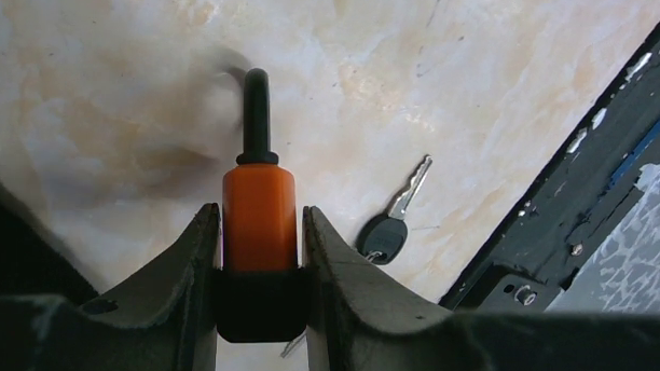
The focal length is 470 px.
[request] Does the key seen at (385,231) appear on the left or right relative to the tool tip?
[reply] right
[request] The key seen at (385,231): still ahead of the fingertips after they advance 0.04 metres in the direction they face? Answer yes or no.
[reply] No
